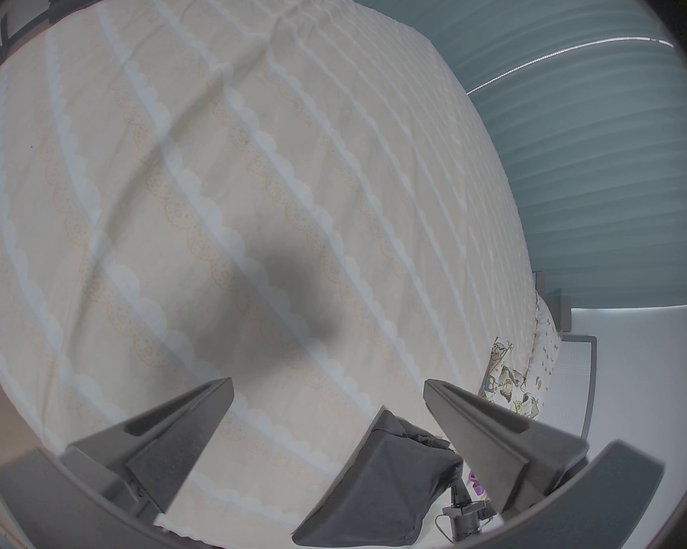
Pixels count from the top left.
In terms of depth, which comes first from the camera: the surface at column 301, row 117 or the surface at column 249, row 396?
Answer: The surface at column 249, row 396.
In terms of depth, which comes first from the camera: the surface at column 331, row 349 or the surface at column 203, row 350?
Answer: The surface at column 203, row 350.
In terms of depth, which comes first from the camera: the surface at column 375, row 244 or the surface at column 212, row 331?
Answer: The surface at column 212, row 331.
